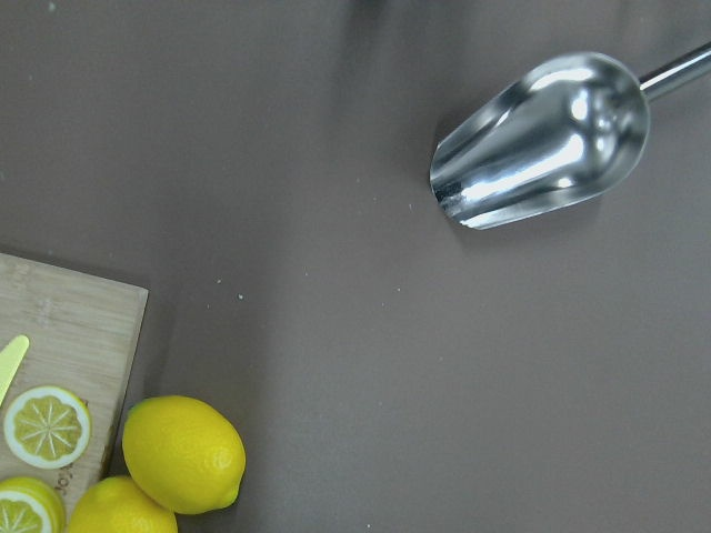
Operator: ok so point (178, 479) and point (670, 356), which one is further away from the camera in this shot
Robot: point (670, 356)
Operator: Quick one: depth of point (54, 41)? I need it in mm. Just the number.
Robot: 373
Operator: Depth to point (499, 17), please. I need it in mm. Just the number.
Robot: 386
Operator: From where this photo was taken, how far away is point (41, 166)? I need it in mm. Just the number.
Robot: 375
